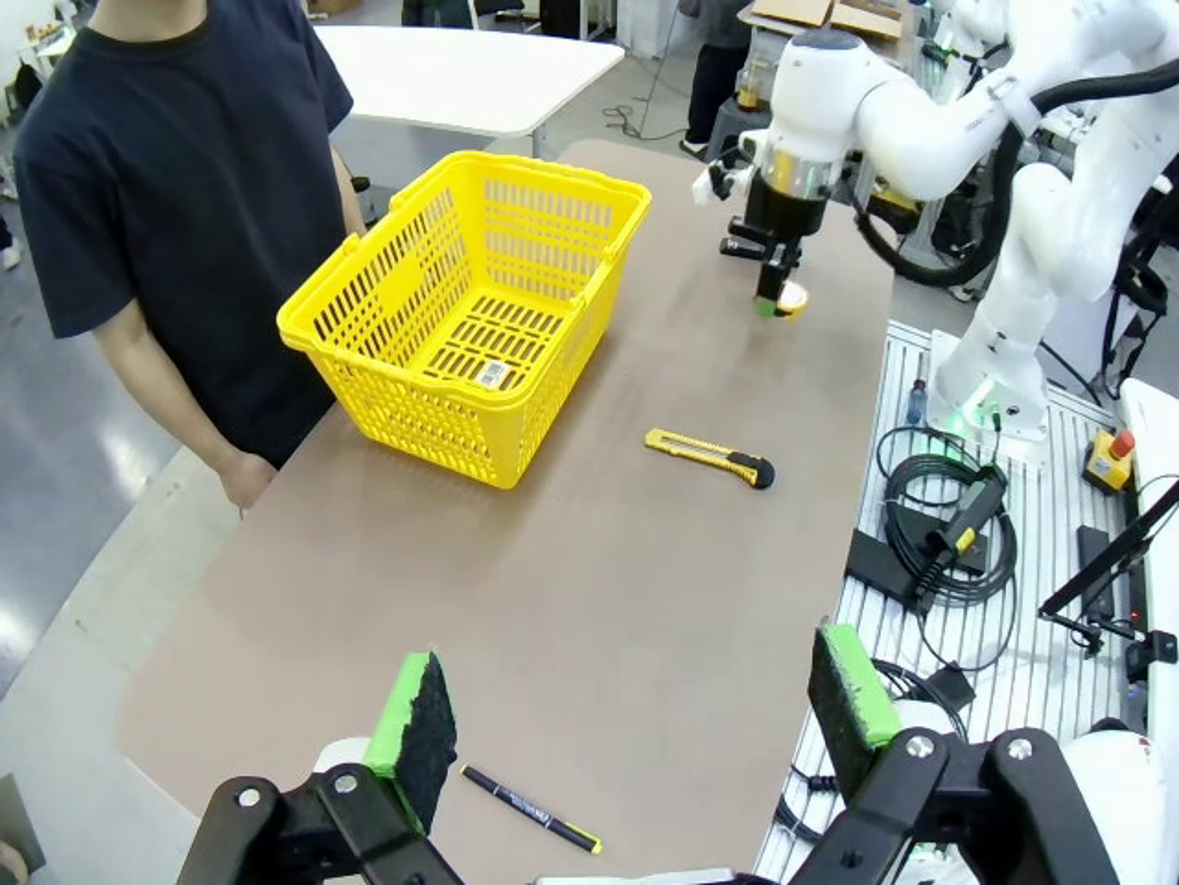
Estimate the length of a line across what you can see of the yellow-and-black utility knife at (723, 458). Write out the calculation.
Real size ≈ 14.1 cm
Edge pixels: (651, 431), (773, 478)
Size in the image = √((773 − 651)² + (478 − 431)²) = 131 px
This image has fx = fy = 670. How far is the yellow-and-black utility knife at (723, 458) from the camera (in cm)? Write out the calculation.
Depth = focal length × real size ÷ size in the image = 670 × 14.1 ÷ 131 = 72.1 cm
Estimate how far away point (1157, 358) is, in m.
2.04
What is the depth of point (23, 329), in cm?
217.0
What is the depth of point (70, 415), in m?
1.90
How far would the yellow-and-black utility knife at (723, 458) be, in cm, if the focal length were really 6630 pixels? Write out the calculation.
Depth = focal length × real size ÷ size in the image = 6630 × 14.1 ÷ 131 = 713.6 cm
